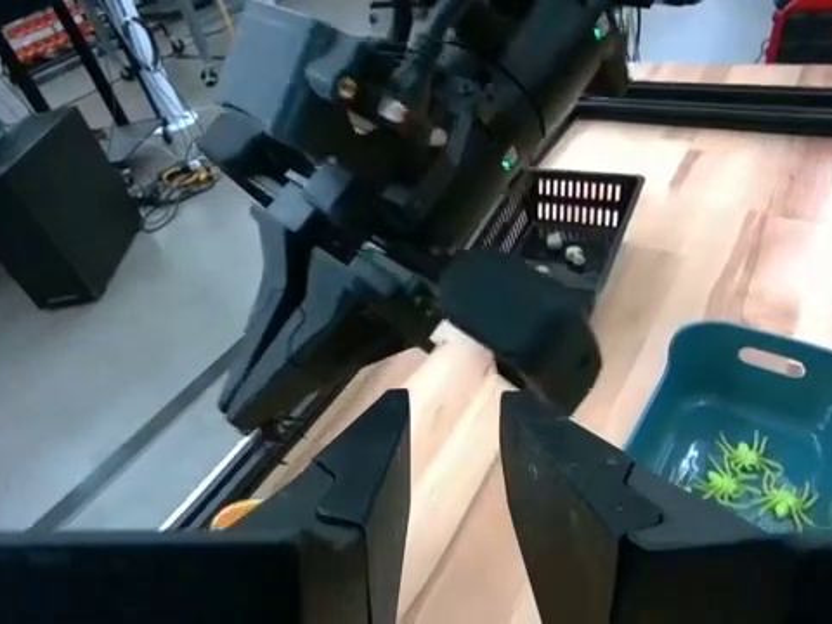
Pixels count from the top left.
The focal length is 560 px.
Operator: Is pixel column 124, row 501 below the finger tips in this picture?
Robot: Yes.
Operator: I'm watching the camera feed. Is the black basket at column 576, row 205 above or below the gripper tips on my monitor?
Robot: Above.
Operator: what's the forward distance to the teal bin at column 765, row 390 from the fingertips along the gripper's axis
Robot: Around 20.0cm.
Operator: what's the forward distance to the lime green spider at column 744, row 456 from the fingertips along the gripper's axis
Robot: Around 17.9cm.
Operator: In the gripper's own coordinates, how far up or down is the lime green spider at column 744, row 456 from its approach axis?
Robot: Down 13.0cm.
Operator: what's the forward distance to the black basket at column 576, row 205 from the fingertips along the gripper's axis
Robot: Around 41.7cm.
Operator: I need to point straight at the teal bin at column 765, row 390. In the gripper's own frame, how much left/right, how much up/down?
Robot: Right 20.3cm; down 9.9cm.
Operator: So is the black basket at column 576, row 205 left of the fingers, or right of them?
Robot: Right.
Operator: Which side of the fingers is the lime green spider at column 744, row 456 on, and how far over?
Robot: Right 18.5cm.
